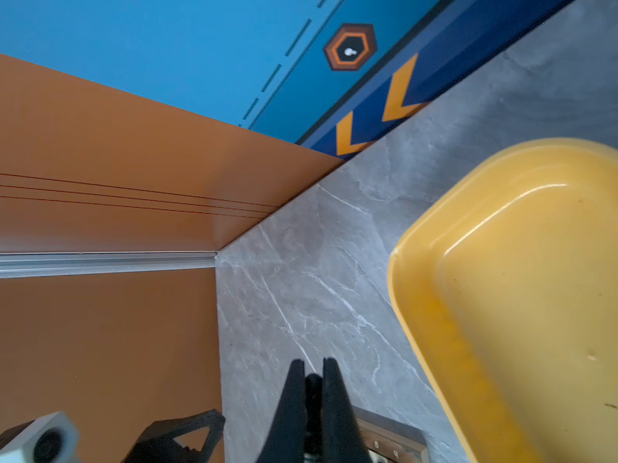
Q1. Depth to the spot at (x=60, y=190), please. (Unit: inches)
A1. ~14.6 inches

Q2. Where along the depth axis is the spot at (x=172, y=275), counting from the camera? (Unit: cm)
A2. ~77.8 centimeters

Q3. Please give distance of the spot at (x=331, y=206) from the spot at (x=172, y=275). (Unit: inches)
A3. ~23.8 inches

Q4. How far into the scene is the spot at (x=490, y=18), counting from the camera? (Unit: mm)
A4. ~208 millimeters

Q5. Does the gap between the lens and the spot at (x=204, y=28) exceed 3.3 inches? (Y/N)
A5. Y

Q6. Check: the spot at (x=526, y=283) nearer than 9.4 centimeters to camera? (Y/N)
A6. N

